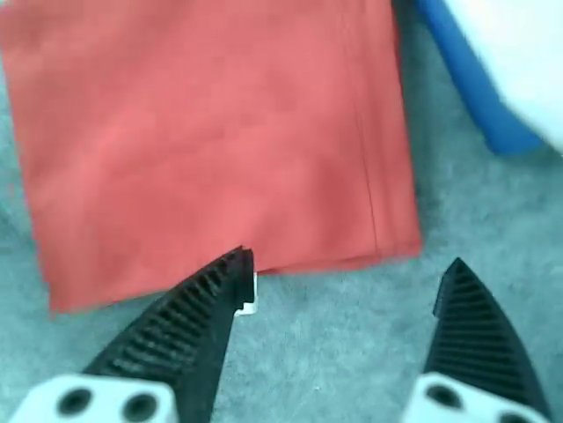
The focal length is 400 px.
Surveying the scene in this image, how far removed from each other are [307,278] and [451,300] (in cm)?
8.5

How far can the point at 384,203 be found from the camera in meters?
0.17

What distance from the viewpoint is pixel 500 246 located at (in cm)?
16.7

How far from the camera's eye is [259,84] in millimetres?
170

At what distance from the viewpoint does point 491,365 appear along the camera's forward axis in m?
0.08

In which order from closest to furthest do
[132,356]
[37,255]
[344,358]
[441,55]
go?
[132,356]
[441,55]
[344,358]
[37,255]

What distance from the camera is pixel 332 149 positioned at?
0.548 ft

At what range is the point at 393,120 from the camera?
0.16 metres

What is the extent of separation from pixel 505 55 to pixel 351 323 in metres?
0.12

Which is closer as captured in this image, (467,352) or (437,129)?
(467,352)

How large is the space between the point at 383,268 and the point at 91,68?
160mm

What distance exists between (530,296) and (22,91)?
9.74 inches

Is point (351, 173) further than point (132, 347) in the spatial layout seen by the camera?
Yes

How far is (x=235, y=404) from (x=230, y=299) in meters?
0.11

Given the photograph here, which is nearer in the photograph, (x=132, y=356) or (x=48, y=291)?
(x=132, y=356)

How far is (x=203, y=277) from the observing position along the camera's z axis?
0.11 m

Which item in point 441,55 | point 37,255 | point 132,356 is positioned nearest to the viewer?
point 132,356

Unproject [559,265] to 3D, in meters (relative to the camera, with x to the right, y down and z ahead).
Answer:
(0.116, 0.024, 0.163)

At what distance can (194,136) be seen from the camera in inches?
7.01

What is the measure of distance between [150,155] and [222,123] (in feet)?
0.12

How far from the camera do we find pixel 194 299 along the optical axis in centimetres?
10.4

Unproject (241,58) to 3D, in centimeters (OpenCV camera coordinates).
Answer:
(-1.5, -6.3, 17.0)

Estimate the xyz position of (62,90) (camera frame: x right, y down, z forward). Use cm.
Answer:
(-10.1, -5.5, 18.8)
